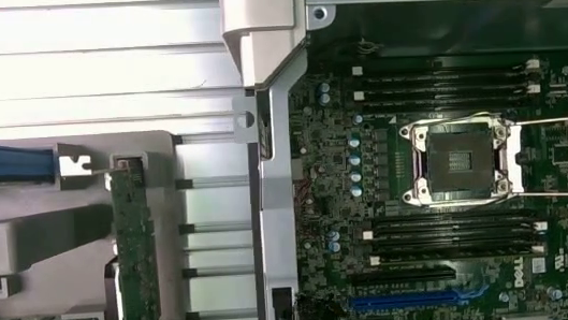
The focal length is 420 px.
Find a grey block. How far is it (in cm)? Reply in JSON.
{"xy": [4, 247], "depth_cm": 22.9}
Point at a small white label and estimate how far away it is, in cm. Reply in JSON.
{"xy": [537, 263], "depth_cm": 36.9}
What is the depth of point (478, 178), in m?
0.362
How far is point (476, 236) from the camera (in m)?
0.364
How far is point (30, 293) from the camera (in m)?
0.368
